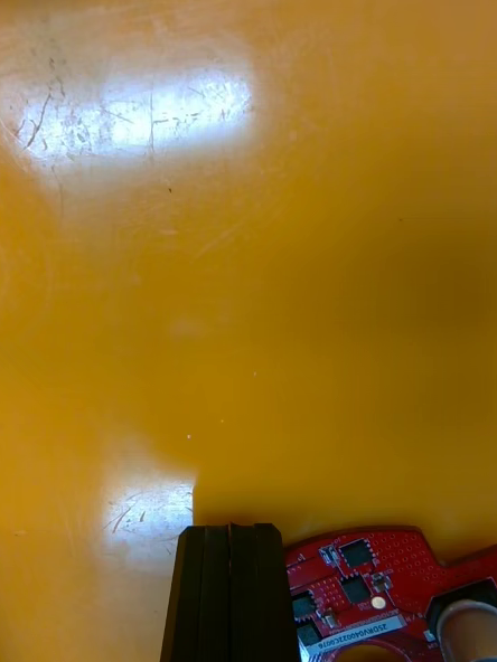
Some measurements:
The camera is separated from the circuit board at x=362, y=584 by 10.0 cm.
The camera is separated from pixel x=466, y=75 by 7.3 cm.
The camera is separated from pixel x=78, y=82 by 7.8 cm.
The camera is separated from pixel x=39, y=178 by 8.3 cm.
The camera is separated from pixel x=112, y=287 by 8.8 cm.
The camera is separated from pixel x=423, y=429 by 9.2 cm.
